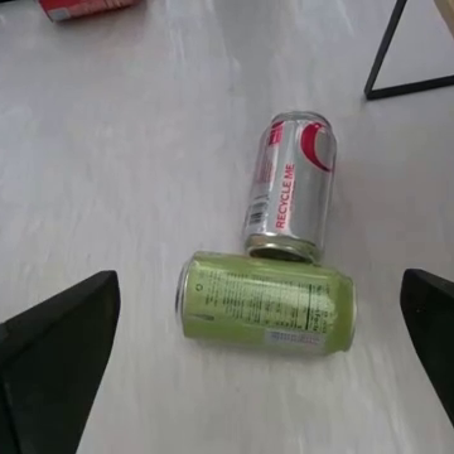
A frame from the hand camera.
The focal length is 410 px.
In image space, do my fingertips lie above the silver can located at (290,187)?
no
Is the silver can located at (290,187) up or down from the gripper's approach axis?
down
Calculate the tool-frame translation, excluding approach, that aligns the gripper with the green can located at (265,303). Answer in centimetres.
right 1.7 cm, then down 8.9 cm
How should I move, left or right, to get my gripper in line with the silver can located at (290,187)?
right
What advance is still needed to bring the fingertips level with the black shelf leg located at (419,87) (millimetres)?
335 mm
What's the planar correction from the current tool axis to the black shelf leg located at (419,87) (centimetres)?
right 18.4 cm, then up 4.3 cm
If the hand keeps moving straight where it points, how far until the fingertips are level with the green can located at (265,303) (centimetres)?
14.3 cm
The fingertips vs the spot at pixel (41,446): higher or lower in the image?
higher
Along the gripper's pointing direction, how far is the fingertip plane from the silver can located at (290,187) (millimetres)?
201 mm
